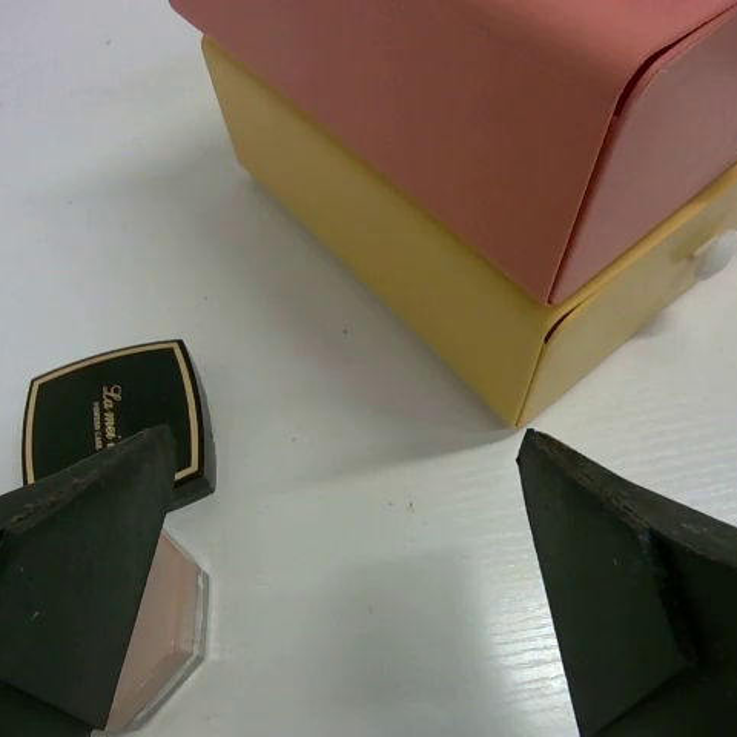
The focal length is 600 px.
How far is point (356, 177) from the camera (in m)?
0.211
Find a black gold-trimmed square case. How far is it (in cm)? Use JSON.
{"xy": [122, 412], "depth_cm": 22.3}
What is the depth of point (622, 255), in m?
0.173
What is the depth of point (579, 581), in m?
0.108
